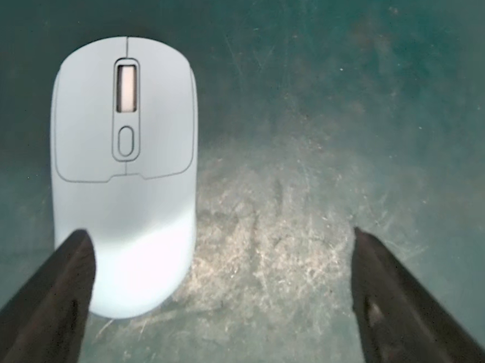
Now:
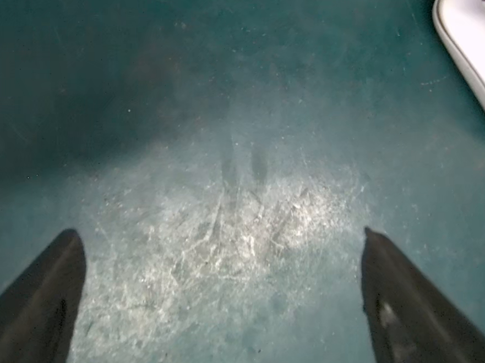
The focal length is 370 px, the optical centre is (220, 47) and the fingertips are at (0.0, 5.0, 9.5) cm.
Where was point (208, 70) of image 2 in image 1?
[408, 55]
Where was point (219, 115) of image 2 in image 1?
[410, 97]
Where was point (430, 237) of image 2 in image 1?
out of view
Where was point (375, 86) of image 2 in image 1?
out of view
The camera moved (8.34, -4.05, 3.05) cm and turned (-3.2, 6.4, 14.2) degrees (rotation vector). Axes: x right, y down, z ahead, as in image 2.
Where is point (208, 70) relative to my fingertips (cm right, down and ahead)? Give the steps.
Match in image 1: (408, 55)
Lens distortion: small
Without the rotation = (408, 55) rotated by (3.2, -6.4, -14.2) degrees = (354, -5)
Shift in x = 354 - 208 = 146 px
Pixels from centre = 354 - 220 = 134 px
Depth = (focal length · move right - pixels from centre · move ahead) / shift = (370 · 8.34 - 134 · 3.05) / 146 = (3085.8 - 408.7) / 146 = 2677.1 / 146 = 18.3 cm
Right of the camera = (x - centre x) · depth / focal length = (208 - 220) · 18.3 / 370 = -0.6 cm
Down from the camera = (y - centre y) · depth / focal length = (70 - 47) · 18.3 / 370 = 1.1 cm
From the fingertips = (right, down, depth) - fingertips = (-0.6, 1.1, 18.3) - (0.0, 5.0, 9.5) = (-0.6, -3.9, 8.8) cm
Would the fingertips close on that exact spot? no
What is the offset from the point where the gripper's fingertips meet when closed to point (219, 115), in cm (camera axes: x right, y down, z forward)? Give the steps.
Match in image 1: (410, 97)
Lens distortion: small
Without the rotation = (410, 97) rotated by (3.2, -6.4, -14.2) degrees = (364, 34)
Shift in x = 364 - 219 = 145 px
Pixels from centre = 364 - 220 = 144 px
Depth = (focal length · move right - pixels from centre · move ahead) / shift = (370 · 8.34 - 144 · 3.05) / 145 = (3085.8 - 439.2) / 145 = 2646.6 / 145 = 18.3 cm
Right of the camera ≈ 0.0 cm
Down from the camera ≈ 3.2 cm
From the fingertips = (right, down, depth) - fingertips = (0.0, 3.2, 18.3) - (0.0, 5.0, 9.5) = (0.0, -1.8, 8.8) cm
Would the fingertips close on that exact spot? no
